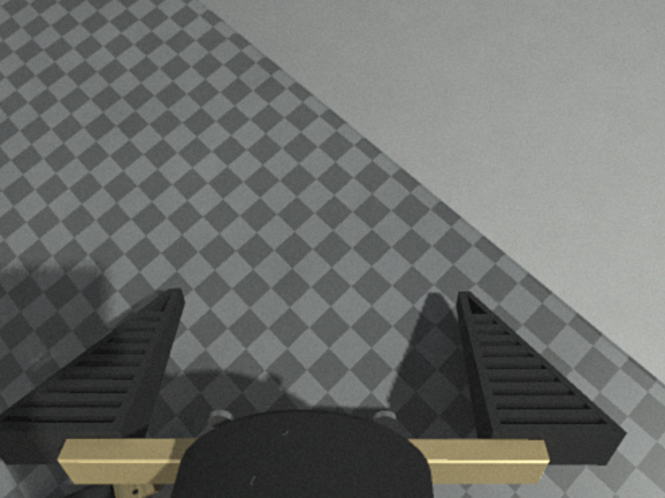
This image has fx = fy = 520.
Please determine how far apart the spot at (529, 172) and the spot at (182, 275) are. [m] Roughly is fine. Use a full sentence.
distance from the spot at (529, 172) to the spot at (182, 275) is roughly 0.96 m
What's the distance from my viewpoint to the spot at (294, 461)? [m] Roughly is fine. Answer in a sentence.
The distance from the camera to the spot at (294, 461) comes out to 0.10 m.
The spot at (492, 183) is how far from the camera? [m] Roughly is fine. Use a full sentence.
From the lens, the spot at (492, 183) is about 1.03 m away.
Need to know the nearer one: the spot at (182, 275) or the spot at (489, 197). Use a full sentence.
Checking the spot at (182, 275) against the spot at (489, 197), the one with less depth is the spot at (182, 275).
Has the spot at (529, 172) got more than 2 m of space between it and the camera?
no
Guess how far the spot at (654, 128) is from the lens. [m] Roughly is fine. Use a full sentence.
The estimated depth of the spot at (654, 128) from the camera is 1.02 m.
